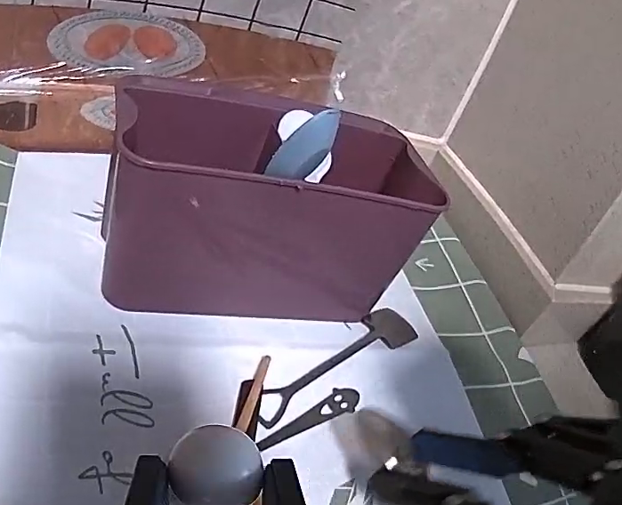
Q: Say the depth of the surface at (x=333, y=210). Answer in cm.
A: 28.8 centimetres
Q: Could you figure out which of the surface at (x=85, y=428) and the surface at (x=16, y=90) is farther away?
A: the surface at (x=16, y=90)
Q: Could you estimate how far the surface at (x=407, y=119) is from the camera (cm)?
A: 50.9 centimetres
Q: What's the camera depth reading for the surface at (x=289, y=428) (cm)?
A: 28.4 centimetres
Q: Next, the distance between the surface at (x=16, y=90) and the surface at (x=529, y=482). Answer in cm.
A: 45.1 centimetres
Q: Please report the distance between the lens and the surface at (x=260, y=75). Answer in cm.
A: 42.8 centimetres
